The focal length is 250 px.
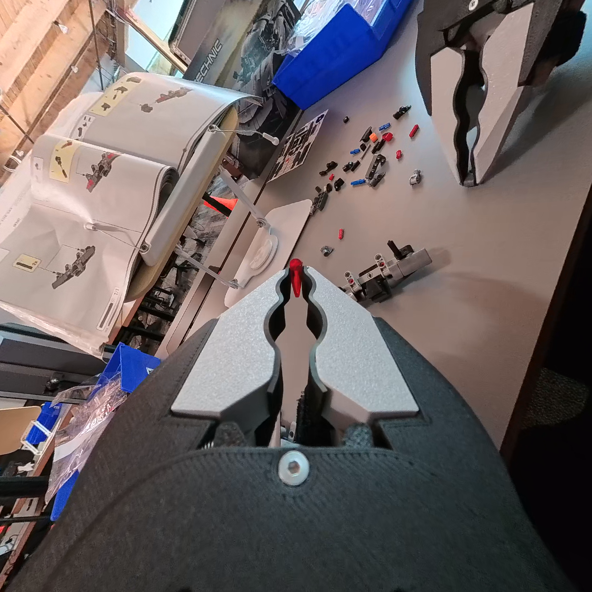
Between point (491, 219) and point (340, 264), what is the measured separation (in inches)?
5.85

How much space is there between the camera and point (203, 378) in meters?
0.07

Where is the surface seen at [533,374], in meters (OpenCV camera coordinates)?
(0.137, 0.046, 0.144)

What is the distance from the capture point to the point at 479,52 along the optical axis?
0.621ft

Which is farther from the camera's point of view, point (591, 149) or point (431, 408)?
point (591, 149)

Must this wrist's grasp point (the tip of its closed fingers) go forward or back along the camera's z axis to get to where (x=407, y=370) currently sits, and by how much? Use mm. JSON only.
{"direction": "back", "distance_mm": 78}

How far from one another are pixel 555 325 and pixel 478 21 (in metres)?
0.22

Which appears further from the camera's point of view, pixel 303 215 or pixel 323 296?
pixel 303 215

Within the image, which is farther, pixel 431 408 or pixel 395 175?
pixel 395 175

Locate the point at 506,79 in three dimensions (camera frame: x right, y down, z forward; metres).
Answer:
(0.143, -0.147, 0.169)

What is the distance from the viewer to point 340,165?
40.8 cm

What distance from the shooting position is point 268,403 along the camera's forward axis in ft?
0.23

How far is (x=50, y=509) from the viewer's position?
1.54 metres

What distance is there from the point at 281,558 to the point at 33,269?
0.43 metres

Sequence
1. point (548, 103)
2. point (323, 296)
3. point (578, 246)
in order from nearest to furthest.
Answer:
point (323, 296) < point (578, 246) < point (548, 103)

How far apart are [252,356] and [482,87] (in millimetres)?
295

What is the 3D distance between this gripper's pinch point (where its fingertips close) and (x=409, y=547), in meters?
0.13

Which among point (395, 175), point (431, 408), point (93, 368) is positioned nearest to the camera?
point (431, 408)

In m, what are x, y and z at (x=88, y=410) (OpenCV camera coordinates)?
(-0.434, 0.240, 0.521)

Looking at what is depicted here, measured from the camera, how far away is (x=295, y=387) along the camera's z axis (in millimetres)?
273

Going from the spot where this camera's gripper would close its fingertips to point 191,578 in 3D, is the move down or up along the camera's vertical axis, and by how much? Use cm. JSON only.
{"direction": "down", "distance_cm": 5.8}

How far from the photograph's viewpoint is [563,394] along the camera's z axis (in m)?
0.13

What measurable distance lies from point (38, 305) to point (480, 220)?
482mm

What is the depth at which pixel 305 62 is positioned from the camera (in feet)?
1.74

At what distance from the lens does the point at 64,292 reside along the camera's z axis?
30.8cm

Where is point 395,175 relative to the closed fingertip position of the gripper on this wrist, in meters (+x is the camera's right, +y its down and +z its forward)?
(0.120, -0.130, 0.148)
